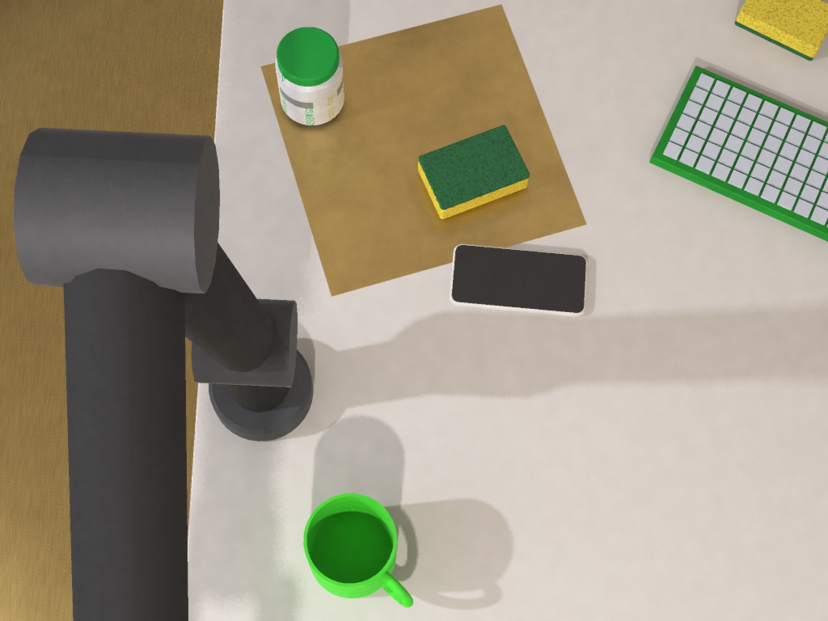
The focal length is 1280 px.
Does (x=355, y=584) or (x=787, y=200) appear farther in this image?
(x=787, y=200)

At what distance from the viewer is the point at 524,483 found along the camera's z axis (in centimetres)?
127.6

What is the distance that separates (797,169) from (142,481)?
0.96 m

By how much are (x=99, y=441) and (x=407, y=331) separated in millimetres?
717

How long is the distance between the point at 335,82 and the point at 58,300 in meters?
0.95

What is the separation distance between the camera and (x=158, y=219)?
59.9cm

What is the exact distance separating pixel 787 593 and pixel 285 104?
72.2 cm

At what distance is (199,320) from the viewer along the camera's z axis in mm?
819

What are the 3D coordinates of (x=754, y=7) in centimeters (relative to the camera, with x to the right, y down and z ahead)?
(38.4, -34.2, 144.0)

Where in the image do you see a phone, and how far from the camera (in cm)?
(518, 280), 134.1 cm

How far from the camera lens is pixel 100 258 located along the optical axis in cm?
60.7

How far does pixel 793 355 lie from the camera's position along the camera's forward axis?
1.33 metres

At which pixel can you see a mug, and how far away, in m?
[353, 548], 1.247 m

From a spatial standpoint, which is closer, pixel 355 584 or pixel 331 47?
pixel 355 584

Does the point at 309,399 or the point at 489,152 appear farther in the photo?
the point at 489,152

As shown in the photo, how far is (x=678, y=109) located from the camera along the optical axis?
140.8cm

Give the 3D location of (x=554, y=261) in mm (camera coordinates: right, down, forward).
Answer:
(148, -52, 1349)

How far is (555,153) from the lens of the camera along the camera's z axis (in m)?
1.40

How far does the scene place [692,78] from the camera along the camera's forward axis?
1.42 m
